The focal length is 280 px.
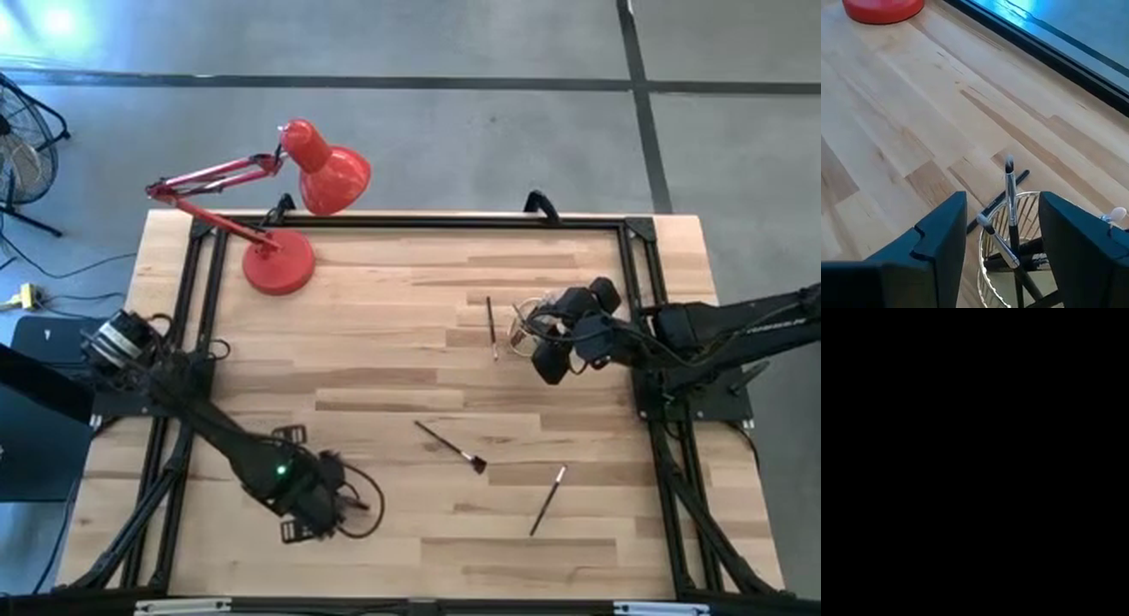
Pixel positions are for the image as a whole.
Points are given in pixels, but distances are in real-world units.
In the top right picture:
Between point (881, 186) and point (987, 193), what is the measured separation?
0.386 ft

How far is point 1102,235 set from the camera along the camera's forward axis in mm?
69

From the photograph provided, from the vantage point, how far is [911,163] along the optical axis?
1.067 feet

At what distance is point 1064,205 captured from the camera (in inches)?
3.55

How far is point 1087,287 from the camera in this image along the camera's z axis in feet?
0.224

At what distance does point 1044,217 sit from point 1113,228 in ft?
0.089

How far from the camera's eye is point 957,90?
39.5cm

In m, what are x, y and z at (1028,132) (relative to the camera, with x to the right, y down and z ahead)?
(0.068, -0.028, 0.353)

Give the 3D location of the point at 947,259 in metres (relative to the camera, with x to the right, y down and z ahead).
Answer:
(-0.007, 0.026, 0.068)

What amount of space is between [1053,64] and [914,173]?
0.877 feet

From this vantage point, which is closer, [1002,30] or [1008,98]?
[1008,98]

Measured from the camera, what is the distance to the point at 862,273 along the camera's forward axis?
34 millimetres

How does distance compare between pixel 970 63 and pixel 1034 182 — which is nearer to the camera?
pixel 1034 182

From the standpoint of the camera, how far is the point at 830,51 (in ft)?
1.465

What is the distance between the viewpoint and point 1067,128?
1.172 ft

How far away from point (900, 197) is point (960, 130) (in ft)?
0.365

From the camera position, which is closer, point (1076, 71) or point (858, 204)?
point (858, 204)

